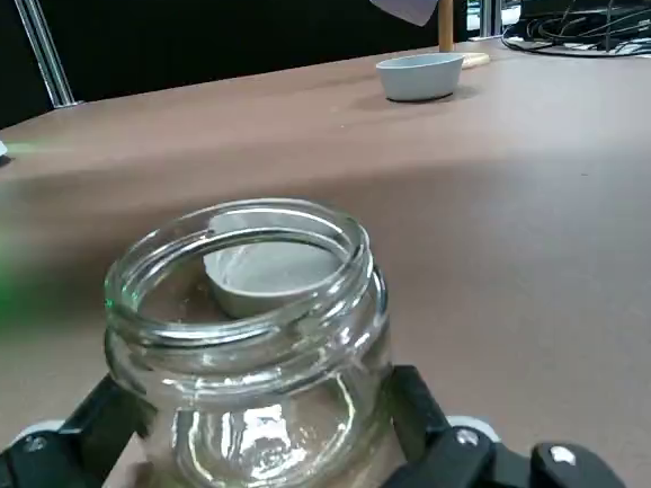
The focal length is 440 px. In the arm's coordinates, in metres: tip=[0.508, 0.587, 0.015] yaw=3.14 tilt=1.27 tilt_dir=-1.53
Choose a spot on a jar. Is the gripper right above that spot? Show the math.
Jar: pixel (268, 426)
Spot straight below the gripper: (268, 372)
Offset right in the image ~ 0.004 m
Offset up in the image ~ -0.039 m
Image right, in the arm's axes = (cos(yaw), sin(yaw)) = (cos(3.14), sin(3.14)) = (-1.000, 0.002)
Image up, in the arm's axes = (-sin(yaw), cos(yaw)) = (-0.002, -1.000)
Move = offset right * image right + offset up * image up = 0.004 * (-1.000, 0.002) + (-0.039) * (-0.002, -1.000) = (-0.004, 0.039) m
New position = tip + move = (0.508, 0.587) + (-0.004, 0.039) = (0.504, 0.626) m
Length of the move = sqrt((-0.004)**2 + 0.039**2) = 0.039 m
Lined up (within 0.02 m)? 0.039 >= 0.02, so no
